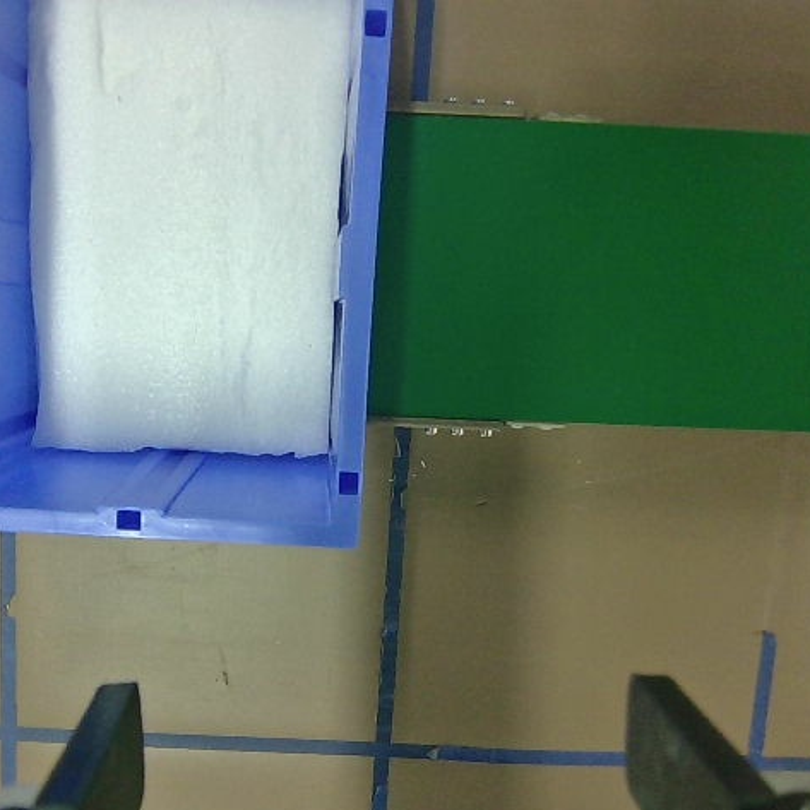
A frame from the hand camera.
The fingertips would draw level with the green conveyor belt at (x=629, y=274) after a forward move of 0.252 m.
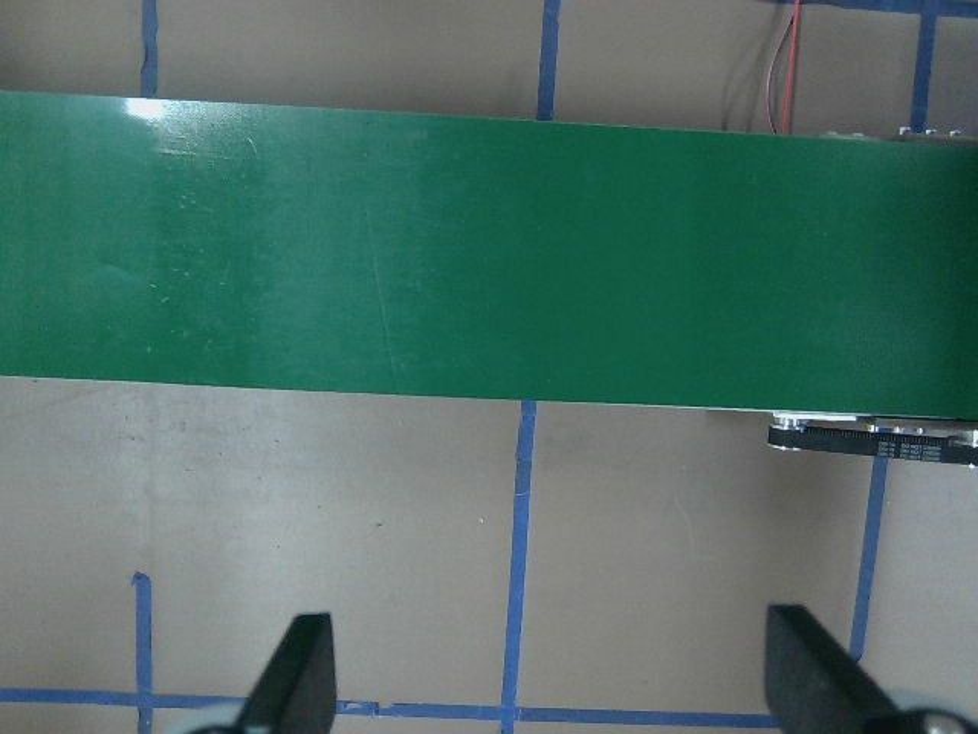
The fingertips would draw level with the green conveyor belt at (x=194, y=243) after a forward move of 0.225 m.
